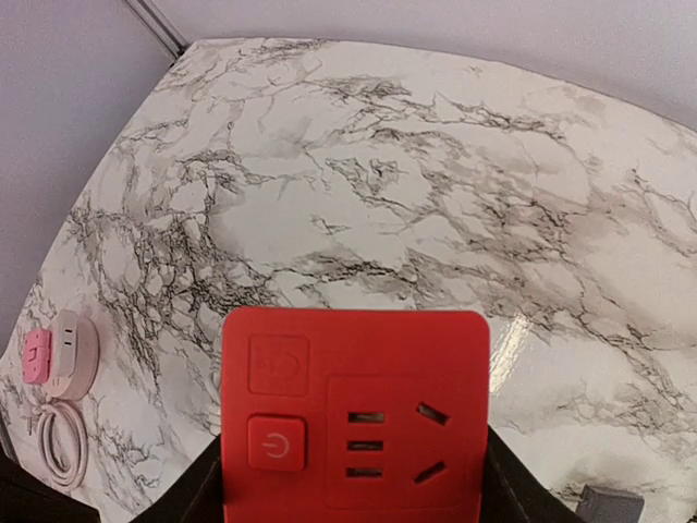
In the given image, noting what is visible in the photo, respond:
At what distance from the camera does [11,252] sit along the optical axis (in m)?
0.467

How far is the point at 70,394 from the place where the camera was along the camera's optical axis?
0.317m

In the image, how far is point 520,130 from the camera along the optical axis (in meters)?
0.268

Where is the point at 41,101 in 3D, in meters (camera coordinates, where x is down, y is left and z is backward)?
(-0.253, 0.480, -0.437)

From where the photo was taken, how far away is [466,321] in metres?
0.077

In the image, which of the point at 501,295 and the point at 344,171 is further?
the point at 344,171

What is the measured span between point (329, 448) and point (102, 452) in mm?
365

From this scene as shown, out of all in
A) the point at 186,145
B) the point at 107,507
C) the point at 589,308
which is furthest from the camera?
the point at 186,145

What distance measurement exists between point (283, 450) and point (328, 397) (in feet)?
0.049

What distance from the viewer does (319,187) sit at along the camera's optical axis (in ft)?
1.032

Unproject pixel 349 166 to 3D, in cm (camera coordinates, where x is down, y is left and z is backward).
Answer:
(-7.8, -0.8, -31.2)

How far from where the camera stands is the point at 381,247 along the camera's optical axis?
0.898 feet

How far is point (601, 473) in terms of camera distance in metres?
0.164

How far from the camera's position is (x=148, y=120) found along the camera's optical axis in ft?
1.582

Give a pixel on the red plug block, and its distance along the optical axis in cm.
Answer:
(354, 418), 7.3 cm

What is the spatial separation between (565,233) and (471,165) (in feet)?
0.295

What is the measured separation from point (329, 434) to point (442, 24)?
1.208 ft
